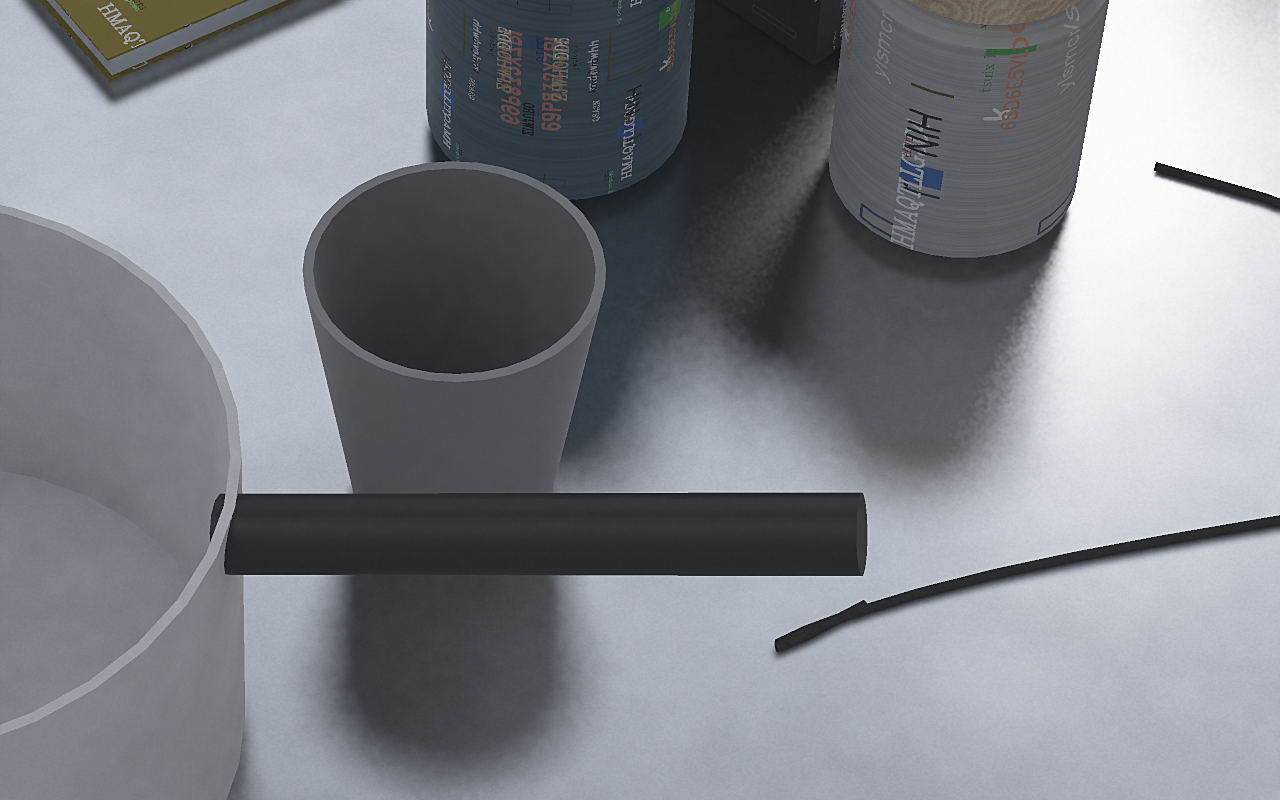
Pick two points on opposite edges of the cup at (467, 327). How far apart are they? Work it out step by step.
Physical span: about 7.9 cm
Endpoints: (314, 327), (594, 327)
Span in pixels = 594 - 314 = 280 px
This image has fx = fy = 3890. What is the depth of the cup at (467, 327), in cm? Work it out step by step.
Distance from the camera = focal length * physical span / span in pixels = 3890 * 7.9 / 280 = 109.8 cm
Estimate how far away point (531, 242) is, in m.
1.154
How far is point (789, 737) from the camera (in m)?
1.130
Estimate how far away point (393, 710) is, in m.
1.131
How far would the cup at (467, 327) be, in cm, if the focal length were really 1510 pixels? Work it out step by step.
Distance from the camera = focal length * physical span / span in pixels = 1510 * 7.9 / 280 = 42.6 cm
